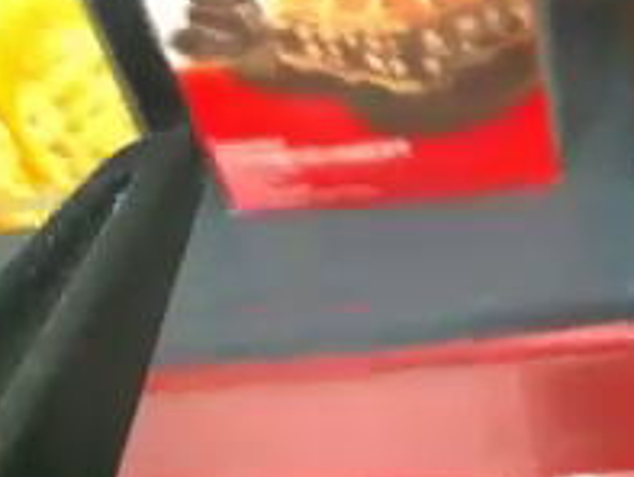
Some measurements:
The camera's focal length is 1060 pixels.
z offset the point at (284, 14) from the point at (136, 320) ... 166 mm
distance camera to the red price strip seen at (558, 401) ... 255 mm
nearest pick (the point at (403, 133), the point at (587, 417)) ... The point at (587, 417)
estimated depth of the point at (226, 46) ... 288 mm
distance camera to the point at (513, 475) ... 263 mm
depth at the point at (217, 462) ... 284 mm
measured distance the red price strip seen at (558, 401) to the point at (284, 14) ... 120 mm
